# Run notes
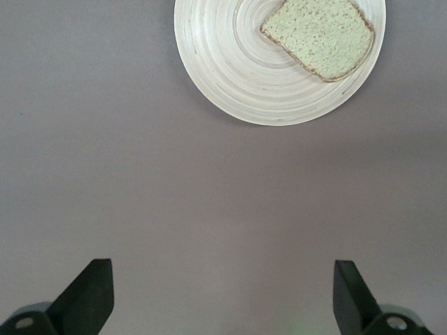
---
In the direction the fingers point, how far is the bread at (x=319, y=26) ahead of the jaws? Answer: 39.0 cm.
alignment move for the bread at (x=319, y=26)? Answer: Right by 11.4 cm and up by 19.2 cm.
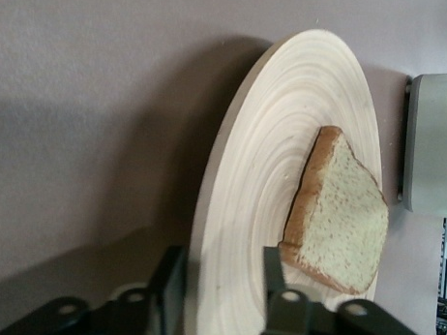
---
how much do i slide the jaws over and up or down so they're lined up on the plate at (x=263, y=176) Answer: Right by 2.1 cm and up by 3.2 cm.
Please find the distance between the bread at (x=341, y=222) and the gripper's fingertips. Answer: 16.4 cm.
